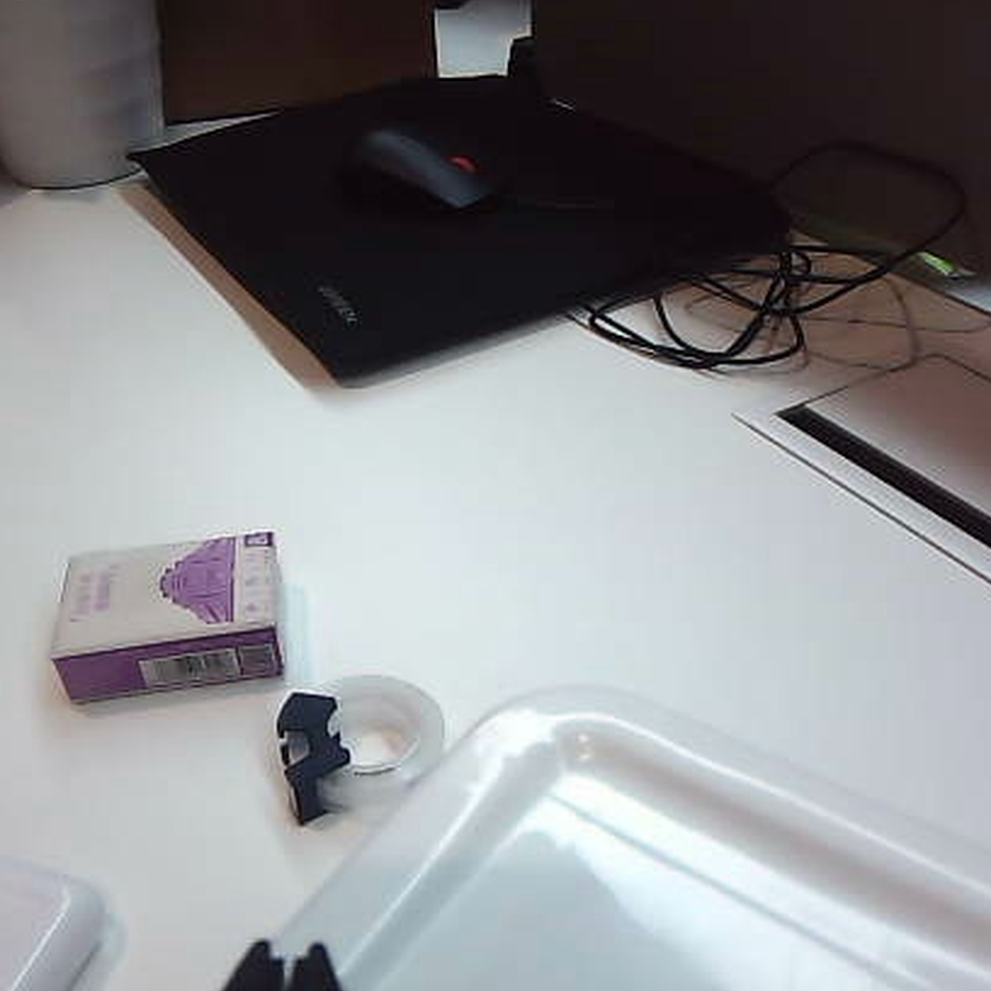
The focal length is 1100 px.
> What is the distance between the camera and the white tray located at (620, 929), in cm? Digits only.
28.4
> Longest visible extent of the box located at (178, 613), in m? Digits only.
0.073
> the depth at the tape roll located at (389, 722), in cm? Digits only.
34.3
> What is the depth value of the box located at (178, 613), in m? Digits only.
0.365
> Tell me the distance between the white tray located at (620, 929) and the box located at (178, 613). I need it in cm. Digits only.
17.1
